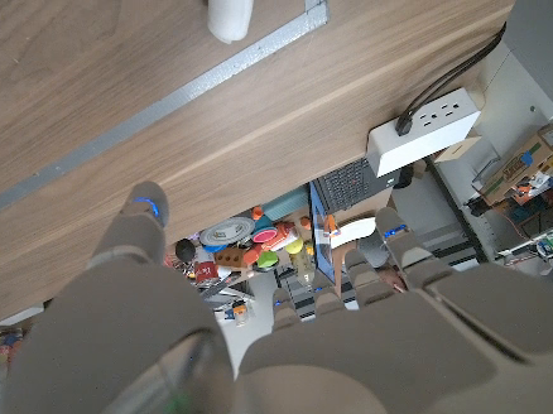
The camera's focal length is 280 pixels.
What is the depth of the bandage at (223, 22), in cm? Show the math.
Real size ≈ 3.2 cm
Endpoints: (207, 22), (249, 22)
Size in pixels = 249 - 207 = 42 px
Distance from the camera = focal length * real size / size in pixels = 280 * 3.2 / 42 = 21.3 cm
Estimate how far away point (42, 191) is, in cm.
34.6
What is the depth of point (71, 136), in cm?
29.2
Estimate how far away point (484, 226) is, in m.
1.839
